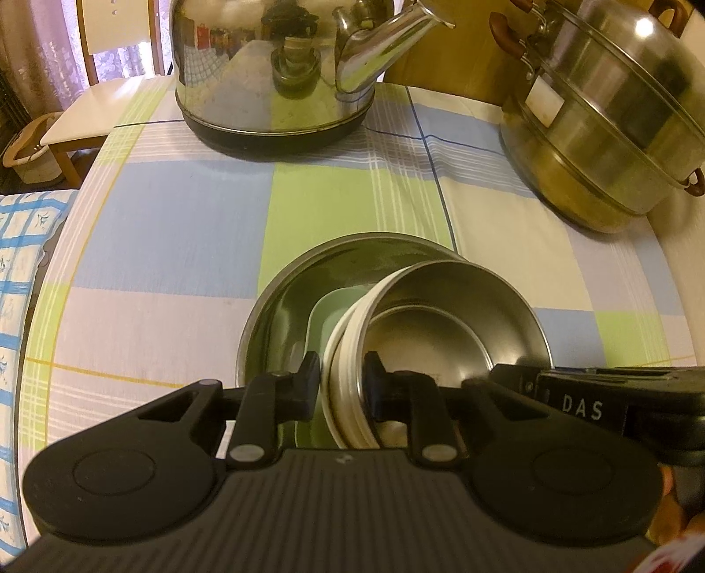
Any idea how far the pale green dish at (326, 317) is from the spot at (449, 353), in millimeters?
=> 88mm.
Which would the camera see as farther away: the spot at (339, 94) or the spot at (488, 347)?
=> The spot at (339, 94).
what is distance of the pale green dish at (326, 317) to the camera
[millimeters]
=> 228mm.
